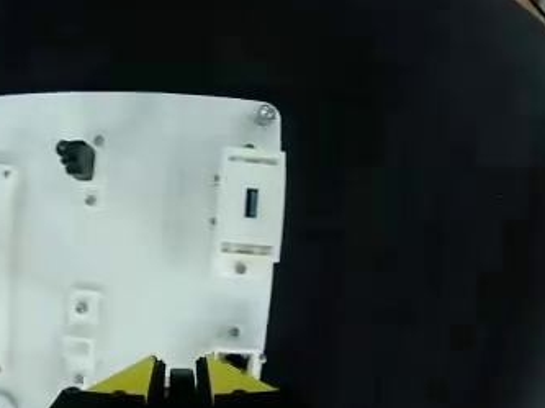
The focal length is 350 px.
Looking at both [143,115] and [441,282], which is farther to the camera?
[441,282]

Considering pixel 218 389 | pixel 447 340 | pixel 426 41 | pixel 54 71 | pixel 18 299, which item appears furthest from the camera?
pixel 426 41

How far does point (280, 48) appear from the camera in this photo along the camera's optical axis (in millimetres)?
194

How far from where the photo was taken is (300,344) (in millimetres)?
176

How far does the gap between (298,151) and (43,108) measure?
0.469 feet

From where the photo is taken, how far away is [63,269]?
0.147 metres

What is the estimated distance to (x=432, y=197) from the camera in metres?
0.204

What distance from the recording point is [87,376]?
0.142m

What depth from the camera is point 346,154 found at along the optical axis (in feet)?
0.636

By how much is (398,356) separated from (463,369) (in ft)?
0.215

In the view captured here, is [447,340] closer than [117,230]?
No

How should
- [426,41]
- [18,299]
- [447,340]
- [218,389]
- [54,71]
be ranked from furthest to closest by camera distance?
[426,41] → [447,340] → [54,71] → [18,299] → [218,389]

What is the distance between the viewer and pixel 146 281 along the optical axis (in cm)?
15.6

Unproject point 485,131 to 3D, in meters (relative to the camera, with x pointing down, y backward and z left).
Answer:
(-0.056, -0.221, -0.163)

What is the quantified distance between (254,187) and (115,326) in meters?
0.096

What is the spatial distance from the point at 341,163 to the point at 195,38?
11.0 centimetres

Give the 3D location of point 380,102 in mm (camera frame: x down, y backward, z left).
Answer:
(-63, -204, -69)

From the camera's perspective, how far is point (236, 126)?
175mm

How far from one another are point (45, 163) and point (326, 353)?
0.184 metres

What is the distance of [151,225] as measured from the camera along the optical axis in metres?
0.160

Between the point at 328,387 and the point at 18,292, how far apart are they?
17.9 centimetres

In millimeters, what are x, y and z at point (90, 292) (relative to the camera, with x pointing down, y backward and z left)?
(43, -149, 88)

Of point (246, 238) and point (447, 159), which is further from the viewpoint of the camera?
point (447, 159)
